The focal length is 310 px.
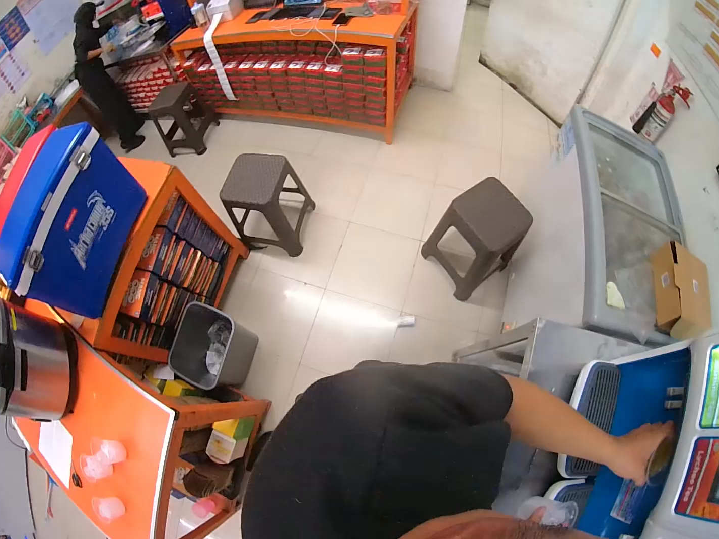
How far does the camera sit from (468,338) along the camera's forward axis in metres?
1.438

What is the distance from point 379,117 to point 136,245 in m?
1.470

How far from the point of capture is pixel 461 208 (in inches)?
44.86

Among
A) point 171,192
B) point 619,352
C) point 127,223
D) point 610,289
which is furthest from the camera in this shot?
point 171,192

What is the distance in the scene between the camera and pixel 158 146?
2.026 metres

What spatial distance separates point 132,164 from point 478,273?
1.372 m

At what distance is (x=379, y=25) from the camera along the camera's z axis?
1.179m

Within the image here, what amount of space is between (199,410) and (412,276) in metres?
1.205

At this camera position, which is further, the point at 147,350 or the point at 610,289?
the point at 147,350

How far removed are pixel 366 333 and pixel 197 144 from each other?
1.833 meters

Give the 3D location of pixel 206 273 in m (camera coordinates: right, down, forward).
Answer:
(-0.753, 0.026, 1.386)

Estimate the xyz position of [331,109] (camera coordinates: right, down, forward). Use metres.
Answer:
(-0.174, -0.985, 1.719)

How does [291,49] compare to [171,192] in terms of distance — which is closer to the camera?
[171,192]

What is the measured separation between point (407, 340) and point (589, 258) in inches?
38.08

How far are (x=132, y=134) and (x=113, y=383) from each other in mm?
2651

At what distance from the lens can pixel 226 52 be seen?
1.617 metres

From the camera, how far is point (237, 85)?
1.665 meters

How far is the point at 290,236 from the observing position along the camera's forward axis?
4.995 feet

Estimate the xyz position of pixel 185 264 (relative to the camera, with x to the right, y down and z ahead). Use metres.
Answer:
(-0.748, -0.015, 1.175)

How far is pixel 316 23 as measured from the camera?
1.206m

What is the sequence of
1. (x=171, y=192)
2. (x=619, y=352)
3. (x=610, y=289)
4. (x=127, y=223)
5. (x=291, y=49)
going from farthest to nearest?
(x=291, y=49) > (x=171, y=192) > (x=127, y=223) > (x=610, y=289) > (x=619, y=352)

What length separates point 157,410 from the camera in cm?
62.1
